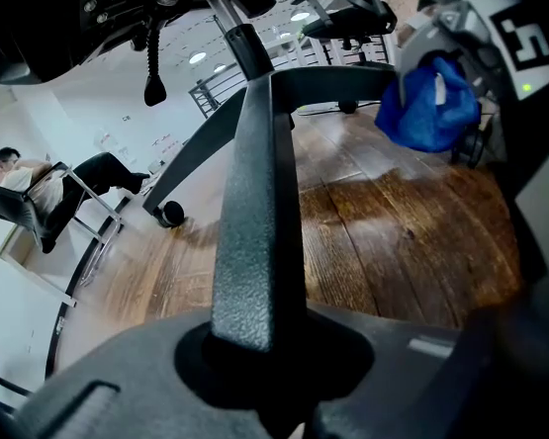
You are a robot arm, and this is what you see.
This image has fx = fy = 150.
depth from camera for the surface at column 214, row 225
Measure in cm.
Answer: 26.5 centimeters, roughly.
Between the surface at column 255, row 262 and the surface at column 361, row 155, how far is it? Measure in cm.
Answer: 27.2 centimeters or so.
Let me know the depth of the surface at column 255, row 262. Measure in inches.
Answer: Around 2.4 inches.
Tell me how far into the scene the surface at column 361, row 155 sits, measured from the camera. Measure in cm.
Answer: Roughly 23.5 centimeters from the viewpoint.
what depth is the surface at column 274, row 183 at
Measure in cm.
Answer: Depth: 7.5 centimeters.
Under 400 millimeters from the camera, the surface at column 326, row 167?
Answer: Yes
